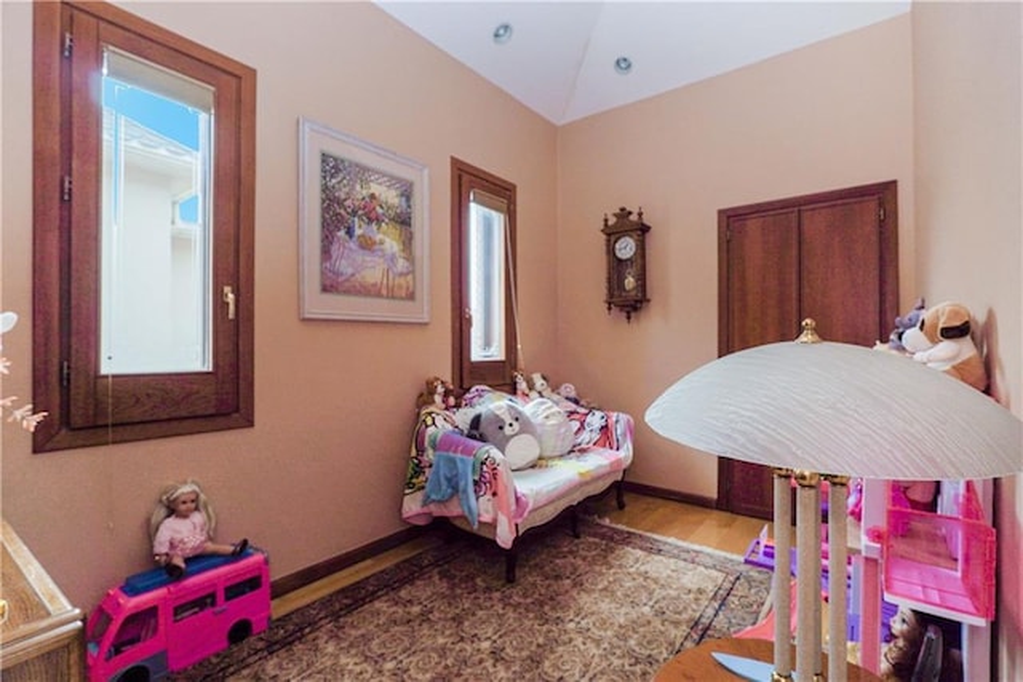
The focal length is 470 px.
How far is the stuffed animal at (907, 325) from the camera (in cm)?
191.3
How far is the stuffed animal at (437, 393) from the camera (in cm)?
270.3
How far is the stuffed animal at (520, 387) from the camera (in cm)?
334.4
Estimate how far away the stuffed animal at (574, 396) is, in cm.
348.0
